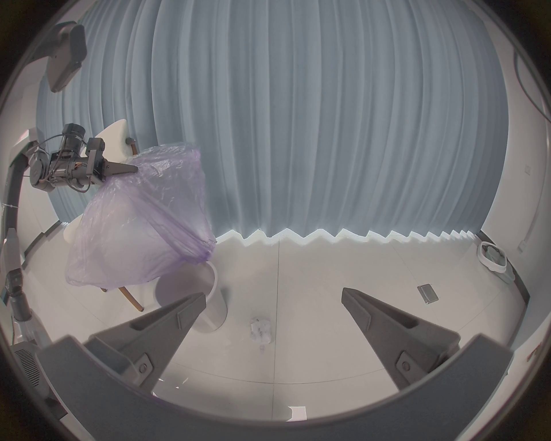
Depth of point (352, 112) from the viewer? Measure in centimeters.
52.5
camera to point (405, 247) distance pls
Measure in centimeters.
74.5
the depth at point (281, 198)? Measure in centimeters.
80.4
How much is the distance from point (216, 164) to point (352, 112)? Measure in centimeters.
71.2
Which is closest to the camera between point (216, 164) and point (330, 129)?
point (330, 129)
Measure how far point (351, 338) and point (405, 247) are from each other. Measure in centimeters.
68.7
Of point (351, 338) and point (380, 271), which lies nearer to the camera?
point (351, 338)
